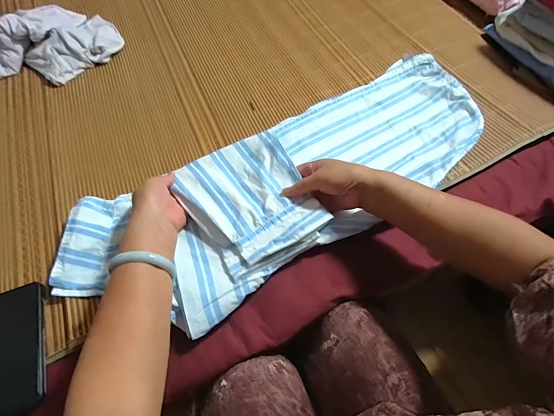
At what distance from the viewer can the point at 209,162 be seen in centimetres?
51.0

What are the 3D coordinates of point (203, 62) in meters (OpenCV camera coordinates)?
(-0.163, -0.321, 0.678)

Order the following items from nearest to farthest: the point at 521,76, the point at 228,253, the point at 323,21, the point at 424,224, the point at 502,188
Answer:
the point at 424,224
the point at 228,253
the point at 502,188
the point at 521,76
the point at 323,21

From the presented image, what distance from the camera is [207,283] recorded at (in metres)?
0.411

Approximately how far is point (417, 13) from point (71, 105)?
0.835 meters

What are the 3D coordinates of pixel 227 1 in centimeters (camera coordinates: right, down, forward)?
(-13.1, -54.7, 81.1)

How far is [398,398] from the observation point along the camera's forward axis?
40.2cm

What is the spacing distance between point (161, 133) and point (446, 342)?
2.744 feet

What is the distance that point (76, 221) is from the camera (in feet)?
1.479

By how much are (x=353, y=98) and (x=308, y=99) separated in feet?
0.307

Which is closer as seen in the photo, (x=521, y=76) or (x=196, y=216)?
(x=196, y=216)

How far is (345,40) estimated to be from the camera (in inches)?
28.42

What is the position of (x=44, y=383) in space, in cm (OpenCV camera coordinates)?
(-28.8, 21.8, 37.7)

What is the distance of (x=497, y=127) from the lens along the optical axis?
0.539m

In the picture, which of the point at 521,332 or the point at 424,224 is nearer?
the point at 521,332

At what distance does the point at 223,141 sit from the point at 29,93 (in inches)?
16.86

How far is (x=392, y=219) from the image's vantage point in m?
0.409

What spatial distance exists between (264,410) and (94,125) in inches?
22.82

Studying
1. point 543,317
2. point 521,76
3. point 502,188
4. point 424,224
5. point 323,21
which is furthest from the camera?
point 323,21

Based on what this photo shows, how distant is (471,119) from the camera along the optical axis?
55.3cm

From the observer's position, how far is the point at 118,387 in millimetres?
270

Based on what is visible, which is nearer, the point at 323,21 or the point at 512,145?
the point at 512,145

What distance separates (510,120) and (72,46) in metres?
0.880
